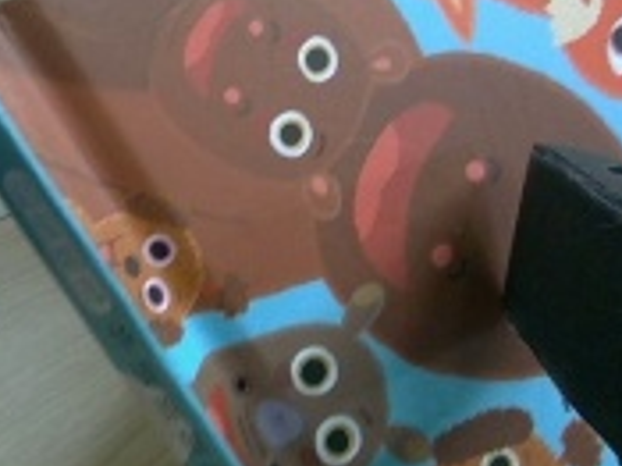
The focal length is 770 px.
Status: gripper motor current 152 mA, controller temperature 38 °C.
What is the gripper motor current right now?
152 mA

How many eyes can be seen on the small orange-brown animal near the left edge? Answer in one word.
Two

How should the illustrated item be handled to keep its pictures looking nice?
Hold it gently by its edges and avoid scratching or bending the printed surface.

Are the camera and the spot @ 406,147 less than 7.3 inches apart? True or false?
True.

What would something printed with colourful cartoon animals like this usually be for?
Entertaining children

